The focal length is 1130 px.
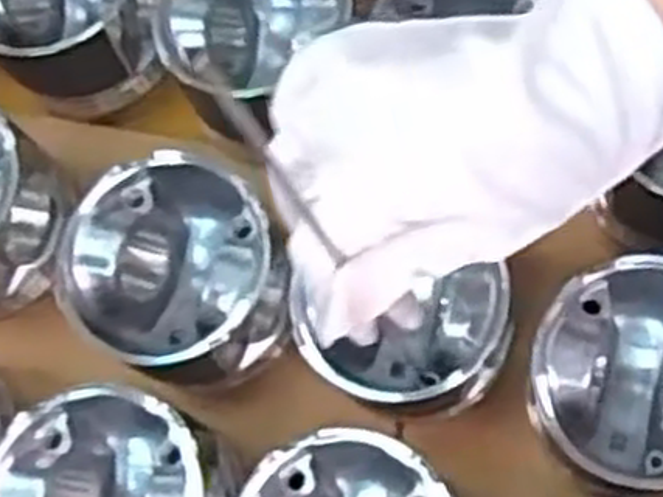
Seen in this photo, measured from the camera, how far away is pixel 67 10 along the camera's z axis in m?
0.602

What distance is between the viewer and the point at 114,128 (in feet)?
2.009

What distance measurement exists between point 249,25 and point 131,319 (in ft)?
0.522

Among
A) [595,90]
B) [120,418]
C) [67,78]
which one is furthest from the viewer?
[67,78]

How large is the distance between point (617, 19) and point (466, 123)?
5.8cm

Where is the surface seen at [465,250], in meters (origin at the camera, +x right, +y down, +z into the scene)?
(0.041, 0.001, 0.344)

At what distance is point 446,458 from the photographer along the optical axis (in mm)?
541

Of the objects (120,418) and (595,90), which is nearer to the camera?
(595,90)

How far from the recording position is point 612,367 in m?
0.507

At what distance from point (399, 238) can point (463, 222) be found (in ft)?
0.065

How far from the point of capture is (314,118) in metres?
0.357

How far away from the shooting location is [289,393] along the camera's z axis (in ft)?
1.810

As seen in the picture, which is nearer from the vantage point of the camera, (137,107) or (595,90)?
(595,90)

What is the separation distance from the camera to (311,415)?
1.806ft

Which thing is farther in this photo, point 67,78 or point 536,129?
point 67,78

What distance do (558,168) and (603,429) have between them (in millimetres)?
203

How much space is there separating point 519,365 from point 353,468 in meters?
0.098

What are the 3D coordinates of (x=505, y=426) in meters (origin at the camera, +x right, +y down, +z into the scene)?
(0.083, 0.085, 0.540)

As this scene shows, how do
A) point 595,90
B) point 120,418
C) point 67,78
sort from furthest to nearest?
point 67,78, point 120,418, point 595,90

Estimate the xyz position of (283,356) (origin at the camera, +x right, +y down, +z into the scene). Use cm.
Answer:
(-2.3, 5.2, 55.3)

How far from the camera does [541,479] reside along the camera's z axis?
1.739 feet

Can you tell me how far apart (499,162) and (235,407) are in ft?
0.851

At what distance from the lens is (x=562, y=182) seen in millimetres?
337
